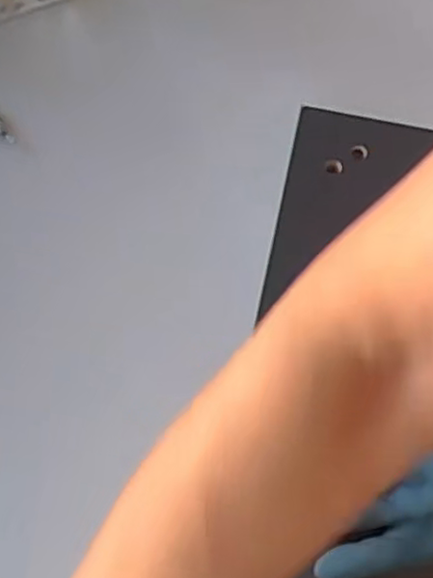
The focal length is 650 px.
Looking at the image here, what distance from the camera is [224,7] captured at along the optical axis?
59.2 centimetres

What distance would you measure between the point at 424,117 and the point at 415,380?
0.346 m

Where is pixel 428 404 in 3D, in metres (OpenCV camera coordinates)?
(0.073, 0.040, 0.225)

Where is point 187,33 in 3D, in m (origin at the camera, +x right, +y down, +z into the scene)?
(-0.027, -0.231, 0.609)

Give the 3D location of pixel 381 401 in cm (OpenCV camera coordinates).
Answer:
(5.7, 3.9, 22.4)

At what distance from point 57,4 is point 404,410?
0.485 meters

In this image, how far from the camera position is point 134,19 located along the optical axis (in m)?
0.594

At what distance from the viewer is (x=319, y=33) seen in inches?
23.86

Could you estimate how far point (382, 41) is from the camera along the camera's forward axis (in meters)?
0.585

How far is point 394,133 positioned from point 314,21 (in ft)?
0.473

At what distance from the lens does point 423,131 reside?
52.3cm

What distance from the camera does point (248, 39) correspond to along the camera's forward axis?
606 mm

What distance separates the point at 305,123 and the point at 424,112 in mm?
91

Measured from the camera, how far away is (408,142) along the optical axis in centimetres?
53.0

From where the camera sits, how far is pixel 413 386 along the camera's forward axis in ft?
0.727

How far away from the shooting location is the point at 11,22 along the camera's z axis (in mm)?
548
